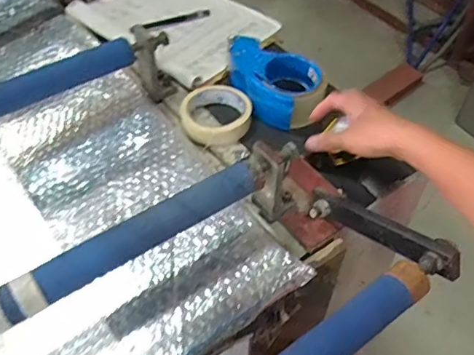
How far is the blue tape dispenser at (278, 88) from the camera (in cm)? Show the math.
Opposite edges: (228, 59), (325, 95)
Real size ≈ 14.3 cm
Apparent size = sqrt((325 - 228)^2 + (95 - 59)^2) = 103 px
Focal length ≈ 510 px
Depth = focal length * real size / apparent size = 510 * 14.3 / 103 = 70.8 cm
